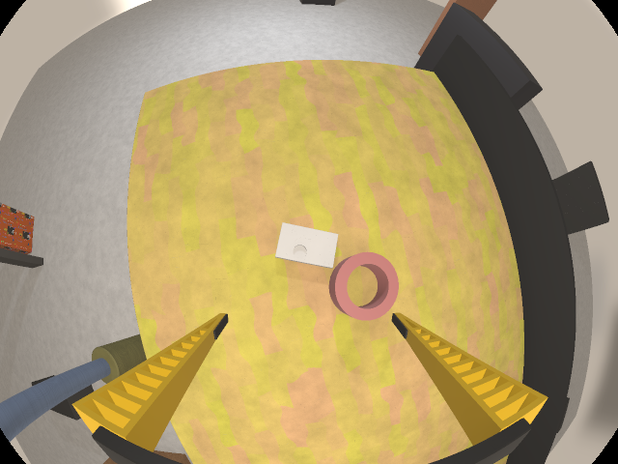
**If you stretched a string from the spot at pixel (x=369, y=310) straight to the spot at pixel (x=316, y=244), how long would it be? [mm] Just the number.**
148

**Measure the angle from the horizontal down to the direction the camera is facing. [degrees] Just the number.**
76

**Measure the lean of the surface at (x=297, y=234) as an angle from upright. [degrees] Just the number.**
90

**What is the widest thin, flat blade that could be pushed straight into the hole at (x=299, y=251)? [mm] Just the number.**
24

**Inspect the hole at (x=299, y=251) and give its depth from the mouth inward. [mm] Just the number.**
4

